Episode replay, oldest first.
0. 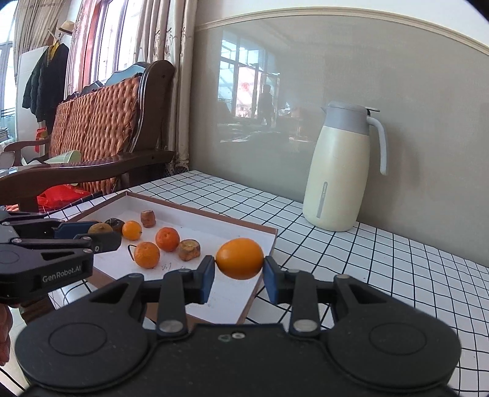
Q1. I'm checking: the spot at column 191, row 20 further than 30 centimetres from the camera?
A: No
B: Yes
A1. B: Yes

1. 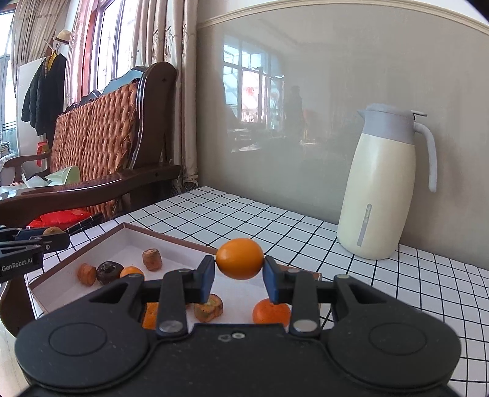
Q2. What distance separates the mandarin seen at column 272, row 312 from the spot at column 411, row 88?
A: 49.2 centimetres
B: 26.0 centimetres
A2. A: 49.2 centimetres

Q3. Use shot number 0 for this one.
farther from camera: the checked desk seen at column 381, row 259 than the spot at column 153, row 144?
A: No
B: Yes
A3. A: No

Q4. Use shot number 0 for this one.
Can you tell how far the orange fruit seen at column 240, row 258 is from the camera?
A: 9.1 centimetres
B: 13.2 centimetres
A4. B: 13.2 centimetres

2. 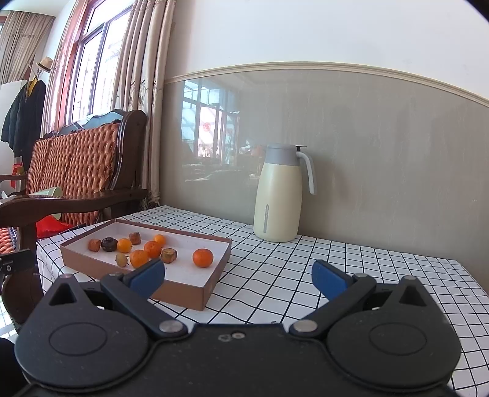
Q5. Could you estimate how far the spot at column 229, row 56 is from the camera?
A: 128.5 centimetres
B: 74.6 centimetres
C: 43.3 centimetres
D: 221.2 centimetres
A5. B: 74.6 centimetres

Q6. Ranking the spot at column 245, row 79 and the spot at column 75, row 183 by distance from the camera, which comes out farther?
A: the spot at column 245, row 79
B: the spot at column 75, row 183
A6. B: the spot at column 75, row 183

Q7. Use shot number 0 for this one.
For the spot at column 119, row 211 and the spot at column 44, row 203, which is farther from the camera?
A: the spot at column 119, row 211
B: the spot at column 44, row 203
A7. B: the spot at column 44, row 203

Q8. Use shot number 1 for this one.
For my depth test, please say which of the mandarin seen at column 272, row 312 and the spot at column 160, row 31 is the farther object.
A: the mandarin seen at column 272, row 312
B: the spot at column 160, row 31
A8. B: the spot at column 160, row 31

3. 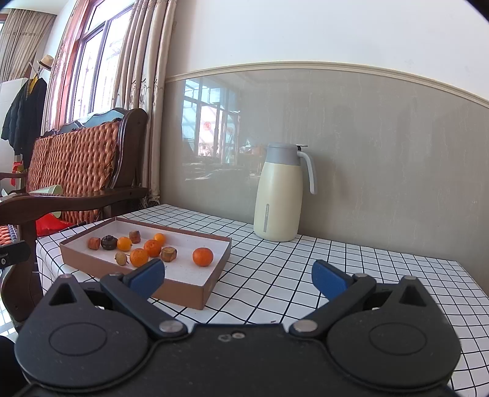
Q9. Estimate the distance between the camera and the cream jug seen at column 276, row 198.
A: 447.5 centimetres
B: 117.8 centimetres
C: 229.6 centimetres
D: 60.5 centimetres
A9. D: 60.5 centimetres

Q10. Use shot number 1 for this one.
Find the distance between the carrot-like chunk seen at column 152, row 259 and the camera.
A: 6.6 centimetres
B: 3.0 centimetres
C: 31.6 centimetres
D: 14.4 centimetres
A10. C: 31.6 centimetres

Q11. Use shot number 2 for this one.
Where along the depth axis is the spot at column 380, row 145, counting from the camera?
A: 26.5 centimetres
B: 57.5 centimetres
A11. B: 57.5 centimetres

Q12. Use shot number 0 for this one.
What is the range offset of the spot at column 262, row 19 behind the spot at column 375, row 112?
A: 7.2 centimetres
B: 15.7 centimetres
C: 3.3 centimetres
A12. A: 7.2 centimetres

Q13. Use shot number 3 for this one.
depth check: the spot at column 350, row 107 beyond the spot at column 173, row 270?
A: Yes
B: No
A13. A: Yes

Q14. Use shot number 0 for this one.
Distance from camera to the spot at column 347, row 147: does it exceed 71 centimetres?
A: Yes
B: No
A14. B: No

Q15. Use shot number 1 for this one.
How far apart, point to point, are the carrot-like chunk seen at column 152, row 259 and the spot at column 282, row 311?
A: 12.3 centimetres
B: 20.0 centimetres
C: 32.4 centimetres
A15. B: 20.0 centimetres

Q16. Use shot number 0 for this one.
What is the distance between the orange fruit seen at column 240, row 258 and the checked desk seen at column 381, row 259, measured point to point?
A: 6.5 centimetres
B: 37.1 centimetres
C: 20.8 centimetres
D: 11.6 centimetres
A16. B: 37.1 centimetres

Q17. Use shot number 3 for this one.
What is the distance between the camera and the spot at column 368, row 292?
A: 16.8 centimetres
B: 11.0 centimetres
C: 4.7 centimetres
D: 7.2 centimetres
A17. D: 7.2 centimetres

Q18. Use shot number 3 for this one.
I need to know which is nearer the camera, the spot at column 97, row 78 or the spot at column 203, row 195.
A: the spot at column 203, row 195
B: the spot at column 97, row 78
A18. A: the spot at column 203, row 195

